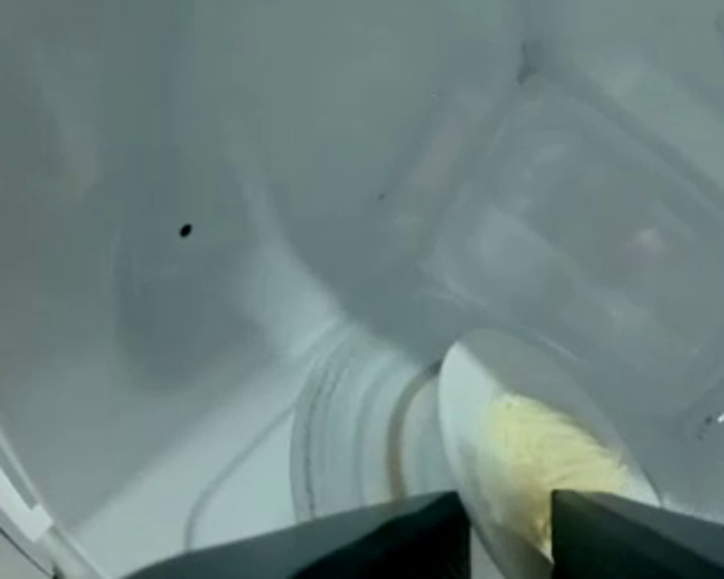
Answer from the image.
| true distance the spot at column 614, row 175 to the spot at column 601, row 217 | 3.3 centimetres |
| the spot at column 718, row 272 depth estimate | 16.9 centimetres |
| camera-to-spot at column 513, row 134 distance | 23.4 centimetres |
| the spot at column 614, row 175 depth | 20.1 centimetres |
| range to the spot at column 651, row 240 | 19.6 centimetres |
| the spot at column 601, row 217 depth value | 21.4 centimetres |
| line length the spot at column 718, row 272 to the spot at column 692, row 371 | 9.2 centimetres |
